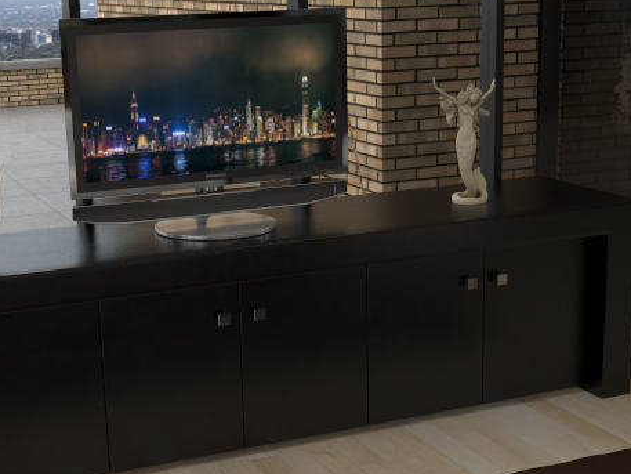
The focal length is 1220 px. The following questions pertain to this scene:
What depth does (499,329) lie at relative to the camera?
4.39 m

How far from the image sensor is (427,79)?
4.88 meters

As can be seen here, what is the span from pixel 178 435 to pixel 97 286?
619mm

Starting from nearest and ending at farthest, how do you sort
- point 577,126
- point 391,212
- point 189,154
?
point 189,154 → point 391,212 → point 577,126

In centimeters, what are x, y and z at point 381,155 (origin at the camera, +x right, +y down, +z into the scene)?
(26, -32, 486)

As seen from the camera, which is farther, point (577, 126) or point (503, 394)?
point (577, 126)

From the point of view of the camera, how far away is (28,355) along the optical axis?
368 cm

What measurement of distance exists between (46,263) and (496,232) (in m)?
1.53

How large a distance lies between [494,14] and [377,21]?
502 mm

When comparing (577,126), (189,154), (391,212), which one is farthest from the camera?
(577,126)

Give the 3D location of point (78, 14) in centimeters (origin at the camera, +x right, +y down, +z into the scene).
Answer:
(-82, -76, 420)

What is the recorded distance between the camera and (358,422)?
4215 mm

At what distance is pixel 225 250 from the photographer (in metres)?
3.79

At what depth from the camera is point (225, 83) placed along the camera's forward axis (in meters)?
4.01

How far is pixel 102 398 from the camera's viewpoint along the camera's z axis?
3803 mm

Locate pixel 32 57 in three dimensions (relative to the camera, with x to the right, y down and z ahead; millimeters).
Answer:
(-978, -619, 4211)

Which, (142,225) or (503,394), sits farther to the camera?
(503,394)

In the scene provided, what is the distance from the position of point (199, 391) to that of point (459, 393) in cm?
99

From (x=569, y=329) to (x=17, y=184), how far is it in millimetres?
2072

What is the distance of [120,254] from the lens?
3747mm

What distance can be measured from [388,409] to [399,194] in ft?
2.82

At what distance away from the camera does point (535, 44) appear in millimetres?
5056

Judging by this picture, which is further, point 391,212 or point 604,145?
point 604,145
